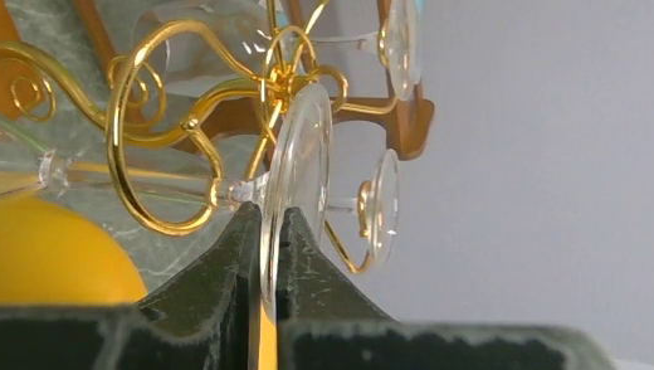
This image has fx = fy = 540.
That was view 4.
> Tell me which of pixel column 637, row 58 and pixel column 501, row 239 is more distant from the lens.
pixel column 501, row 239
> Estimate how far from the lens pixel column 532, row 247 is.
0.880 m
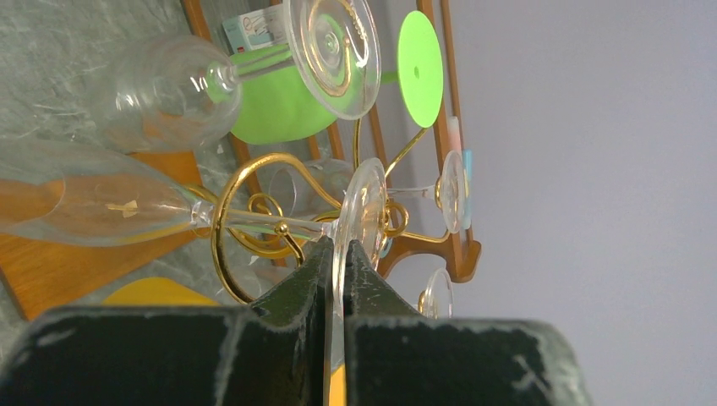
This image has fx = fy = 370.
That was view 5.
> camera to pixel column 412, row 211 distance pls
0.768 m
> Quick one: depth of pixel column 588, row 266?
0.651 m
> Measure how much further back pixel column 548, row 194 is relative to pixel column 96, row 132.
0.249 m
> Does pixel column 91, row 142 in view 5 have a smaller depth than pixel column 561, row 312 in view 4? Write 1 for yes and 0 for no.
1
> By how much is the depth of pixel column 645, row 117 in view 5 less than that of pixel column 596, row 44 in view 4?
0.125 m
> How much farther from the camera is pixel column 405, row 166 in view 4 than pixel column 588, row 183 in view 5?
0.263 m
